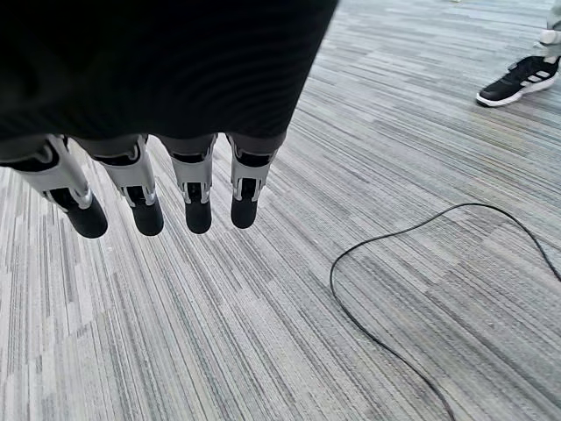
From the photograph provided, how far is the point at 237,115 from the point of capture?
63 millimetres

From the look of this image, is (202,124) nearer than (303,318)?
Yes

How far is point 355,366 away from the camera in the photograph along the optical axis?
0.531 meters

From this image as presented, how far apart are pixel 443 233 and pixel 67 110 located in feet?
2.478

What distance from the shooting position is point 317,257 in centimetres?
69.5

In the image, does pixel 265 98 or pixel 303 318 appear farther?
pixel 303 318

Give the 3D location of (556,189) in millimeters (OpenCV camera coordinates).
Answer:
(676, -82, 633)

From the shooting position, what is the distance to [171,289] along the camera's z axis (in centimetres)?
73.5

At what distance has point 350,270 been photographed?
65.5cm

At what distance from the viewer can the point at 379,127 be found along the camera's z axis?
927 mm

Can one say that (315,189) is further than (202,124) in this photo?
Yes

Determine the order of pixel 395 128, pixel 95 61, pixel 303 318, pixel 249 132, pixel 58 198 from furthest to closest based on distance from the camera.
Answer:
pixel 395 128 > pixel 303 318 > pixel 58 198 > pixel 249 132 > pixel 95 61

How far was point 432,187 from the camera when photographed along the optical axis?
2.404 feet

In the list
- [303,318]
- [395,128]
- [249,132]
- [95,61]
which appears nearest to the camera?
[95,61]

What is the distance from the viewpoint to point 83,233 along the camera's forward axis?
12.9cm

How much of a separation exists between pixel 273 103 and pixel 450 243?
71.4 cm

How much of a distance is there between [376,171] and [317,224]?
0.253 m

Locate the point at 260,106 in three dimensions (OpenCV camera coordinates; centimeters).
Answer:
(-0.1, -2.7, 6.2)

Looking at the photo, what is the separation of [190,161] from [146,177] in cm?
2.1

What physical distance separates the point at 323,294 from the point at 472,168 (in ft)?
1.726

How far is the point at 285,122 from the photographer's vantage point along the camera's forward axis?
0.244ft

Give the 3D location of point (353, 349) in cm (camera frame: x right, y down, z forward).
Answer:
(17.4, 24.6, 54.9)

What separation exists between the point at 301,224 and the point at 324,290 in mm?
204
